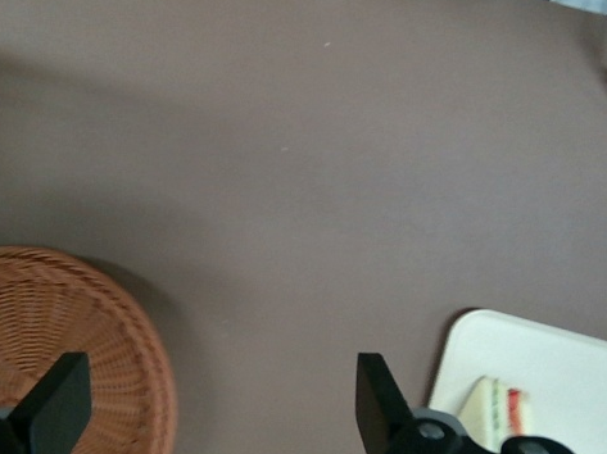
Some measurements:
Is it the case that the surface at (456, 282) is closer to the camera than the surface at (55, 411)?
no
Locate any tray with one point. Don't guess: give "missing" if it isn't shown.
(580, 376)
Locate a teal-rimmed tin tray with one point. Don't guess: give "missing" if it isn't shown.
missing
